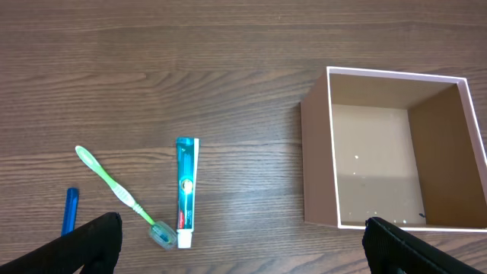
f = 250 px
Query: Relative to my fingertips, how far to the side is the box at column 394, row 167? I need it in centimetres. Just the number. Positive means right.
Result: 23.3
Query: if the hand moves 10 centimetres straight ahead, does it still fall short of the box
Answer yes or no.
Result: yes
